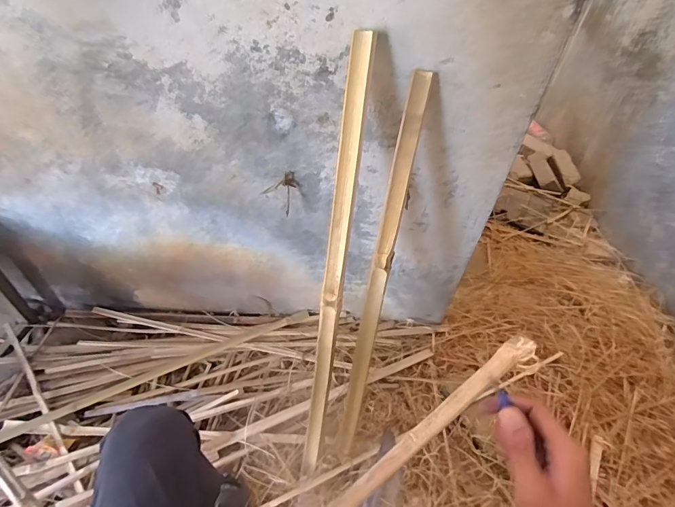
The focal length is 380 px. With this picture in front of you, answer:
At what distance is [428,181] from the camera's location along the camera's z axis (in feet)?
2.46

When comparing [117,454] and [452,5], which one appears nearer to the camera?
[117,454]

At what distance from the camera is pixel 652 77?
125.8 cm

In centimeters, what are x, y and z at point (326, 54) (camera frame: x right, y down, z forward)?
(-1.6, -30.7, 59.1)

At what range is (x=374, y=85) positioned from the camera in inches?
24.47

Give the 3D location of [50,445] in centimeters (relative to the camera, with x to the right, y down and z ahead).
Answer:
(-63.8, 42.6, 85.0)

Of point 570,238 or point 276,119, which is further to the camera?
point 570,238

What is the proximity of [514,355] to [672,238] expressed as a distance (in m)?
1.17

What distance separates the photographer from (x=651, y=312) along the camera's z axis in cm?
110.2

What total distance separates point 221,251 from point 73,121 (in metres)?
0.40

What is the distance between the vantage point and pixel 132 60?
60.6 centimetres

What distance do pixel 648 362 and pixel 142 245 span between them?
133.4 cm

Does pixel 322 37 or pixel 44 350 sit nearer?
pixel 322 37

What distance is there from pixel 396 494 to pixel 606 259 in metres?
1.05

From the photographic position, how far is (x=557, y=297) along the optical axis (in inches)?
47.24

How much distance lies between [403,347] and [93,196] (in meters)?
0.83

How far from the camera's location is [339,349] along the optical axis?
102.8cm

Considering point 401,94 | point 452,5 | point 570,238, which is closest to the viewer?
point 452,5

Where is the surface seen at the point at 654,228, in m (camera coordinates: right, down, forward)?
(1.006, -0.081, 1.211)

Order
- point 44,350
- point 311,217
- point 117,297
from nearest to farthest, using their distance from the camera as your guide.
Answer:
point 311,217, point 44,350, point 117,297

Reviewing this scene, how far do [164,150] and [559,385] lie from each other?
3.498ft

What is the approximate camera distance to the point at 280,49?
0.59 metres

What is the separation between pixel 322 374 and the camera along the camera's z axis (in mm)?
773
